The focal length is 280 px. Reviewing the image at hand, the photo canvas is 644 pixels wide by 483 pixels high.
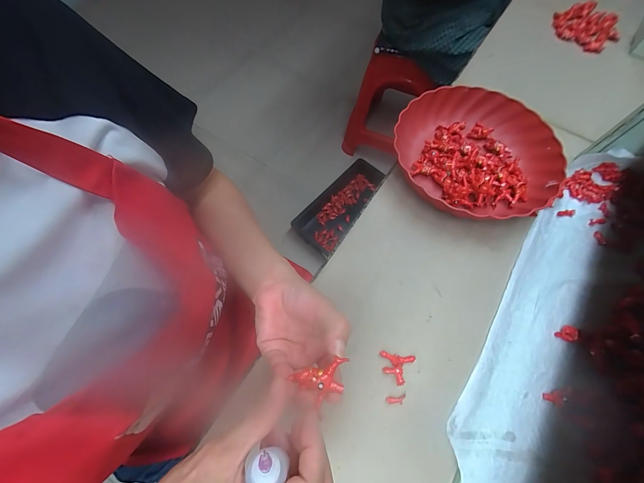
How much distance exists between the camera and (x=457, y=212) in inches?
14.87

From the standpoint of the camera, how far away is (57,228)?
15.6cm

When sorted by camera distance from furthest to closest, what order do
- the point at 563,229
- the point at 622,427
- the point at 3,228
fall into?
1. the point at 563,229
2. the point at 622,427
3. the point at 3,228

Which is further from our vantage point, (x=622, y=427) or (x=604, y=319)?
(x=604, y=319)

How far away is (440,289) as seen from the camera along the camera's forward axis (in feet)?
1.24

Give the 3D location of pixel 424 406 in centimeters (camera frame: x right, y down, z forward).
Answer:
(11.7, 19.0, 32.2)

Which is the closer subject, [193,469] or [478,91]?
[193,469]

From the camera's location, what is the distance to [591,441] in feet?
0.95

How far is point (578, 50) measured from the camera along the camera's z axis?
564mm

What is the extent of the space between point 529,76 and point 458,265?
484 mm

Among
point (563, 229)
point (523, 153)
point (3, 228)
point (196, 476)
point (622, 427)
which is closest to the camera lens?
point (3, 228)

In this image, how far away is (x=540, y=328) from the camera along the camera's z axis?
0.34 m

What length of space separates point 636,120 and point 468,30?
0.53m

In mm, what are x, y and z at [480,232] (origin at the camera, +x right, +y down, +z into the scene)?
(231, -14, 408)

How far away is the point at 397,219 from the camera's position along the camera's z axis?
1.363 feet

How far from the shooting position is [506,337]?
0.34m

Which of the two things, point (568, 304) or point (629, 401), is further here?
point (568, 304)

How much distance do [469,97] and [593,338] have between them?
0.38m

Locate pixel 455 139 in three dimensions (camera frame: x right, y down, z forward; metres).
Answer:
(0.221, -0.169, 0.465)

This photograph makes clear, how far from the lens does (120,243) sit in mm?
188

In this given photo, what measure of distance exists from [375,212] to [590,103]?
560mm

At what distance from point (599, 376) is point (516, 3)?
73.4 centimetres

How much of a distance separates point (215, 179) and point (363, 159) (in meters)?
0.97
